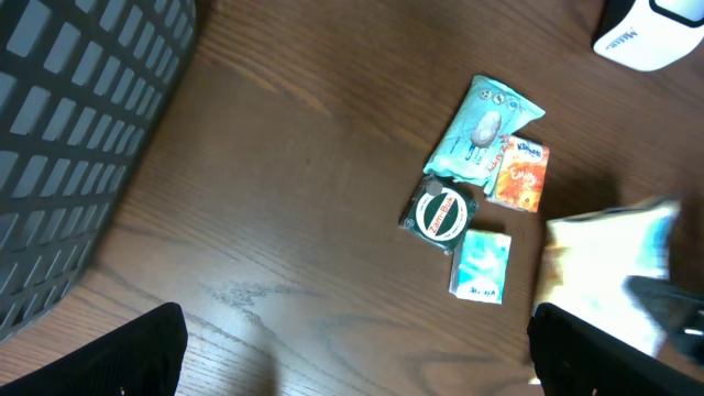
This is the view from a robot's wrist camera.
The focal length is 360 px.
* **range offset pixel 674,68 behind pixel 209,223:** 7 centimeters
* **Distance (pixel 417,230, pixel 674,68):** 39 centimeters
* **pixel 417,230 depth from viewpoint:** 38 centimeters
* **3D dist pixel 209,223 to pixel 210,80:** 15 centimeters
